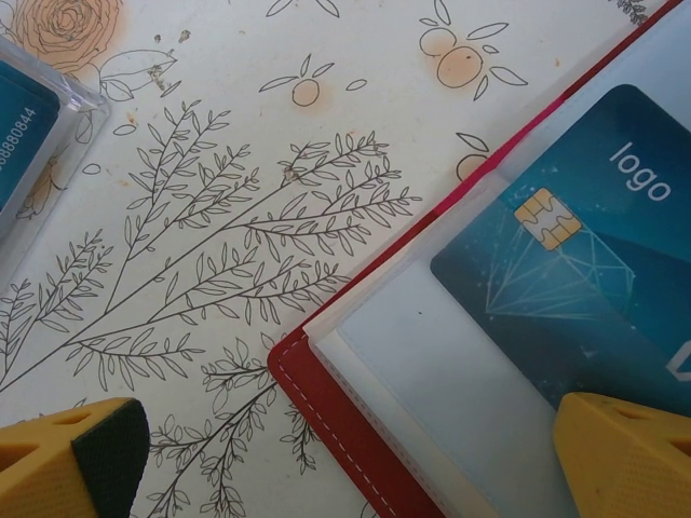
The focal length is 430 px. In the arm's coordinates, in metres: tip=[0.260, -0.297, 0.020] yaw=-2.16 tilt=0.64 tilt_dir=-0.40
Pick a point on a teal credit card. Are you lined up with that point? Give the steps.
Teal credit card: pixel (29, 110)
Going straight down, the gripper lands at: (353, 413)
Error right in the image ~ -0.089 m
Error up in the image ~ 0.081 m
Image right, in the arm's axes = (cos(yaw), sin(yaw)) = (cos(-2.16), sin(-2.16)) = (-0.556, -0.831)
Image up, in the arm's axes = (-sin(yaw), cos(yaw)) = (0.831, -0.556)
Move = error right * image right + error up * image up = -0.089 * (-0.556, -0.831) + 0.081 * (0.831, -0.556) = (0.117, 0.029) m
Goal = tip + move = (0.260, -0.297) + (0.117, 0.029) = (0.377, -0.268) m
Distance to move = sqrt(0.117**2 + 0.029**2) = 0.121 m
Lined up (within 0.02 m)? 0.121 >= 0.02, so no
